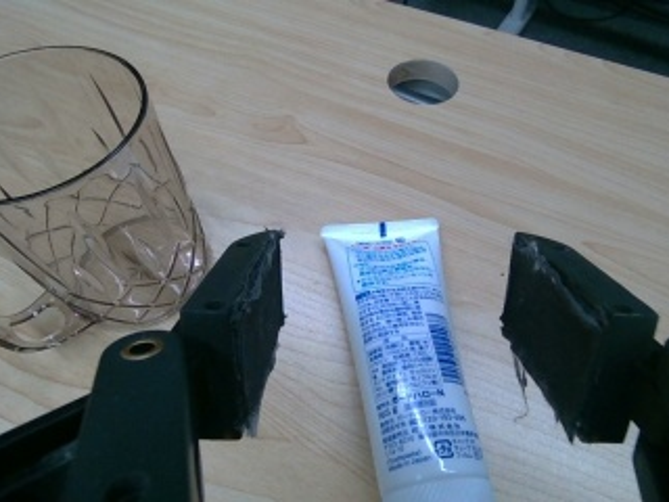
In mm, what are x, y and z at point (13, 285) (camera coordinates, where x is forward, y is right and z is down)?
(237, -162, 17)

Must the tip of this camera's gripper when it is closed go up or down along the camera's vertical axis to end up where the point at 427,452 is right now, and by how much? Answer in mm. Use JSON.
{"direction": "down", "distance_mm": 61}

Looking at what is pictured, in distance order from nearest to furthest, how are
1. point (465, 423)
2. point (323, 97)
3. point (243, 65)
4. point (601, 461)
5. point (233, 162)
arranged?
point (465, 423) < point (601, 461) < point (233, 162) < point (323, 97) < point (243, 65)

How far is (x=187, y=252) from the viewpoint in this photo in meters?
0.209

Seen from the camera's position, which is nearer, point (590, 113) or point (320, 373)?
point (320, 373)

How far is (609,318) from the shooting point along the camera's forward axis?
0.068 metres

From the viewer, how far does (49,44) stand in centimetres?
35.0

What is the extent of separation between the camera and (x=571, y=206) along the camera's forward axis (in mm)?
254

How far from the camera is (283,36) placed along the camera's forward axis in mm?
349

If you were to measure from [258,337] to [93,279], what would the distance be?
0.413 ft

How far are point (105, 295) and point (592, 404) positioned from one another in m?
0.182

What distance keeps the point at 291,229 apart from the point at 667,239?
0.207 meters

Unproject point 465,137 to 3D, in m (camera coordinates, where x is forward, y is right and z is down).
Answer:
(0.286, 0.084, -0.073)

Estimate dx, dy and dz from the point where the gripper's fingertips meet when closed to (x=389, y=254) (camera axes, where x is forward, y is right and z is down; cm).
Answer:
(11.2, 1.3, -0.5)

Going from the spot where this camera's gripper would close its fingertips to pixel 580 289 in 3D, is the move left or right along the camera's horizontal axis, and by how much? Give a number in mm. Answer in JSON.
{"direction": "right", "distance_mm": 28}

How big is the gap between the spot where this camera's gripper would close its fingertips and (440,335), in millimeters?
82

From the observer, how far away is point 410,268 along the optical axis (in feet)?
0.688

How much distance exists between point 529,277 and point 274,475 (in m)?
0.143

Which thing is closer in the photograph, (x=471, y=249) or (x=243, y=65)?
(x=471, y=249)

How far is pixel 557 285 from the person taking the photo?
0.080 meters

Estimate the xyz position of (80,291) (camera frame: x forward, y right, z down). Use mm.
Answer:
(186, -101, 16)

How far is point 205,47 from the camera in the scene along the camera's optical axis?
1.129ft

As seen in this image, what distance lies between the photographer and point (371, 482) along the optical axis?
0.182 meters

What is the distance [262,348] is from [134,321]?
154 millimetres

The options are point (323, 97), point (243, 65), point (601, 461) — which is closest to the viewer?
point (601, 461)

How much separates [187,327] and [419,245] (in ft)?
0.545

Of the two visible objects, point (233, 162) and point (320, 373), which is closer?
point (320, 373)
